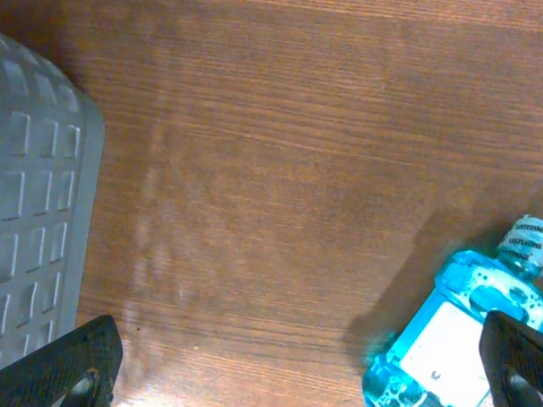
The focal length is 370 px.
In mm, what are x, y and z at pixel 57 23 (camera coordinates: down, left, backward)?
(-148, 175, -314)

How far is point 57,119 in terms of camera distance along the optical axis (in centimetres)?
25.8

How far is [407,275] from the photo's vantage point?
0.892 ft

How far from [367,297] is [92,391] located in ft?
0.740

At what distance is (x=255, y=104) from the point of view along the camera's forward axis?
0.287 metres

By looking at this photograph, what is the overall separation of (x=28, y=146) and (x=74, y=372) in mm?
200

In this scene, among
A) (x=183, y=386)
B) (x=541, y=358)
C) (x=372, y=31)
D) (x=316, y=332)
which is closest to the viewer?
(x=541, y=358)

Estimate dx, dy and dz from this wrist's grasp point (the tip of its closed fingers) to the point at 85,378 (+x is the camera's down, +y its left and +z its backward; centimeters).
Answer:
(0.5, 4.8, 1.1)

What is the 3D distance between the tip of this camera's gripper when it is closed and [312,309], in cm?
20.0

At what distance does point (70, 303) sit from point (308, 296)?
0.197 meters

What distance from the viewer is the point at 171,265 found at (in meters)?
0.308

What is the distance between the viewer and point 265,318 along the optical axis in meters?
0.295

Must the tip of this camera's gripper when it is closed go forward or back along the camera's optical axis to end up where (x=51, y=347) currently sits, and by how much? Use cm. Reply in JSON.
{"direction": "back", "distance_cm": 1.7}

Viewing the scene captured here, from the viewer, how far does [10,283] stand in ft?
0.784

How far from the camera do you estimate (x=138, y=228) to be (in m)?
0.311

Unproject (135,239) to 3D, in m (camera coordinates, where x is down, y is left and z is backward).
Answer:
(0.029, 0.111, -0.312)

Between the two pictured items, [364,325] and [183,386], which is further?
[183,386]

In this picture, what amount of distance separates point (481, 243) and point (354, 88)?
0.150 metres

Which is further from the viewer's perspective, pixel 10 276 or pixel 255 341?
pixel 255 341

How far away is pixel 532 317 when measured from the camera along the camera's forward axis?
22.2 centimetres

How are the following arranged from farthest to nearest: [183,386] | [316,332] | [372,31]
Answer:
1. [183,386]
2. [316,332]
3. [372,31]

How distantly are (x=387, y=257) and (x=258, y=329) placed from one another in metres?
0.118

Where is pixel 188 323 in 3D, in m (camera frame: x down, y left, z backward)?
(0.099, 0.067, -0.308)

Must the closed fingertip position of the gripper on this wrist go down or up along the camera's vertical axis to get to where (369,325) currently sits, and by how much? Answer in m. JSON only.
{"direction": "down", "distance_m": 0.061}

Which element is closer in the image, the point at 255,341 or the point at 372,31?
the point at 372,31

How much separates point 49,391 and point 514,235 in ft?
0.852

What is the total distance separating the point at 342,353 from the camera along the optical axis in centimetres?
28.5
